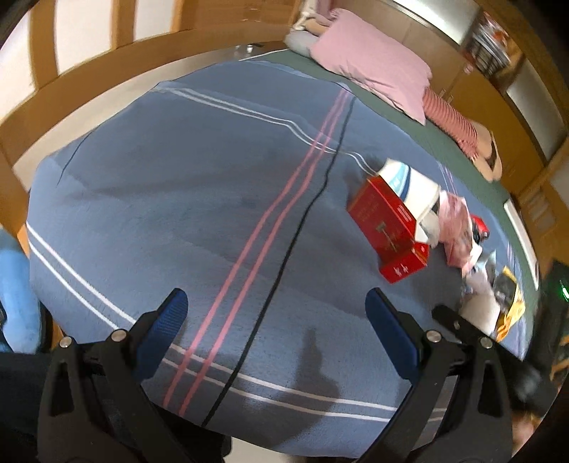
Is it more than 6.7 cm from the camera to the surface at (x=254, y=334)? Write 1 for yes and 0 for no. 1
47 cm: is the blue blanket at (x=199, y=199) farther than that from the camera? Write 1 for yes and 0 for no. 0
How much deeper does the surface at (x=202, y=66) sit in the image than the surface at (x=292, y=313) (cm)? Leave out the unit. 22.6
